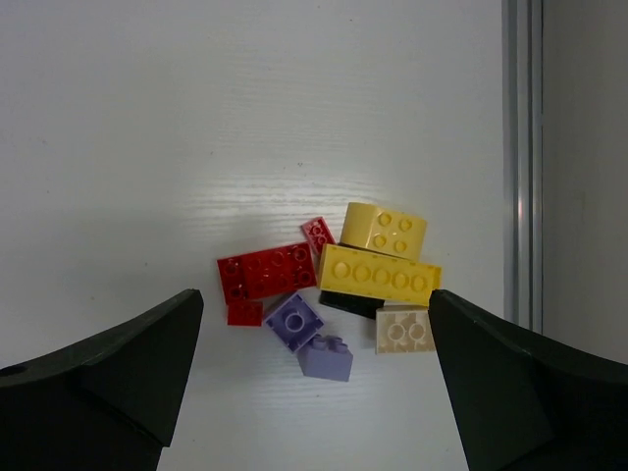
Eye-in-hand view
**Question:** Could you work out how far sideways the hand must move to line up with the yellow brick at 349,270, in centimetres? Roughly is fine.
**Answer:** 2 cm to the right

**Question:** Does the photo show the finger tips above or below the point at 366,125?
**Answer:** below

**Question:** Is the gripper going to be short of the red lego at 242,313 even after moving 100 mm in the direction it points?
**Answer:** no

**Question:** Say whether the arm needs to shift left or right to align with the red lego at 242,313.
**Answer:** left

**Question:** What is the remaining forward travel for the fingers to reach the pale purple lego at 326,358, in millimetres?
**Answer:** around 28 mm

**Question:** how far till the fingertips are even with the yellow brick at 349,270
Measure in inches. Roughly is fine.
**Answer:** around 3 in

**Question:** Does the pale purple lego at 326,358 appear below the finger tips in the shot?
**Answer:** yes

